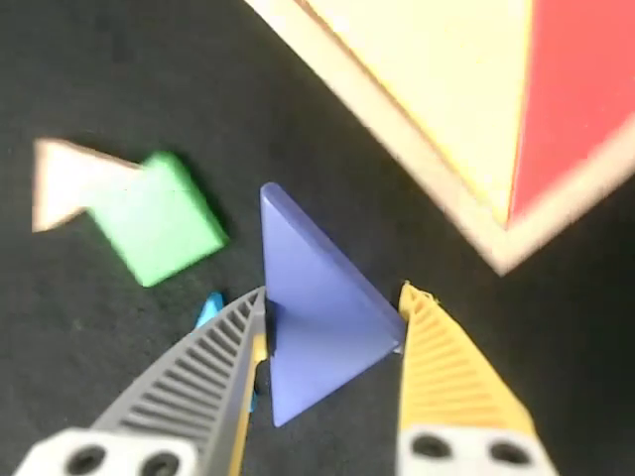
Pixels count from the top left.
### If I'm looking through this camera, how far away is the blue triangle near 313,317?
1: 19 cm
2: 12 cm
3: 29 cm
2: 12 cm

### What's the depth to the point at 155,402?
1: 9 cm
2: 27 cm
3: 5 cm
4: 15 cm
1: 9 cm

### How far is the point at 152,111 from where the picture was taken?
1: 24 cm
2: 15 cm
2: 15 cm

